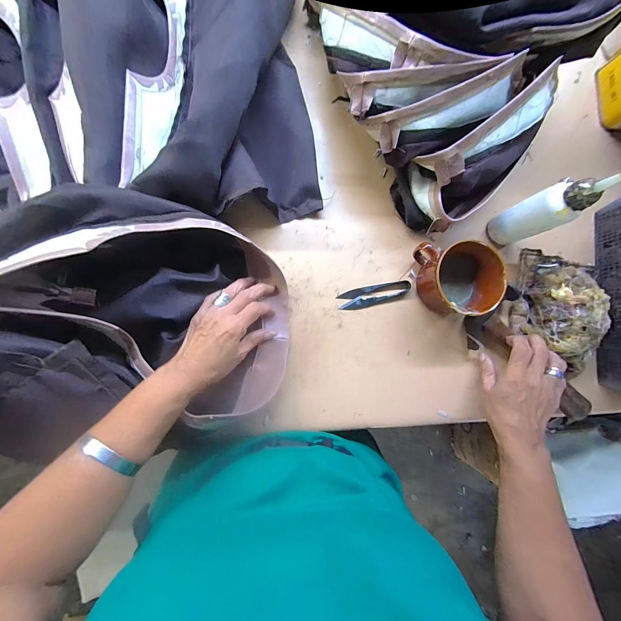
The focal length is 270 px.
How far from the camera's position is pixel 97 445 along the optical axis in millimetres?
231

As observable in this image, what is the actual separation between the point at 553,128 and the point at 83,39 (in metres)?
0.618

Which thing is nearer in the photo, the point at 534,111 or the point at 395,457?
the point at 534,111

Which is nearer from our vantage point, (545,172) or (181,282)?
(181,282)

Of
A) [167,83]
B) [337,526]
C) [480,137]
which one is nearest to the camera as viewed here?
[337,526]

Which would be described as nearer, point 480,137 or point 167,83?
point 480,137

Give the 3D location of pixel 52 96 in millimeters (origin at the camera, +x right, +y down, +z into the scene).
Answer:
(-293, -243, 308)

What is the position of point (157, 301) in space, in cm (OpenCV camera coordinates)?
(-16.9, -1.0, 30.0)

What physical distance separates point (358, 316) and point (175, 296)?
22.5 cm

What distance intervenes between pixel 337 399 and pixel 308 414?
4.2 centimetres

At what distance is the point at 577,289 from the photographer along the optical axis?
0.339 m

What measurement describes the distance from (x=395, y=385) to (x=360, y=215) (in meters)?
0.236

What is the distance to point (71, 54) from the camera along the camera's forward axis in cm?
26.7

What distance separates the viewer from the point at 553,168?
40.6 centimetres

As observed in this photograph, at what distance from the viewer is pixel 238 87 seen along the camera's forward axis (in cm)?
29.1

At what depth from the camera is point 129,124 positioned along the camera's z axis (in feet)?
0.949

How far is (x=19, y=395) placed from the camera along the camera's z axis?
9.77 inches

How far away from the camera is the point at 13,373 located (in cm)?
24.3

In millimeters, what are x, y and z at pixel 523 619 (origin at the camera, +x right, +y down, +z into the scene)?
(201, 291, 256)

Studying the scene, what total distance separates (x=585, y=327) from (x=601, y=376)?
0.140 metres

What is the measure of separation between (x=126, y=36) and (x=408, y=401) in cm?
53.1

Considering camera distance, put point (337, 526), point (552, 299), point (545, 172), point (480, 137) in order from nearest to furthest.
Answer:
point (337, 526) < point (480, 137) < point (552, 299) < point (545, 172)

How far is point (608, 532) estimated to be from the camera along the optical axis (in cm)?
124.5
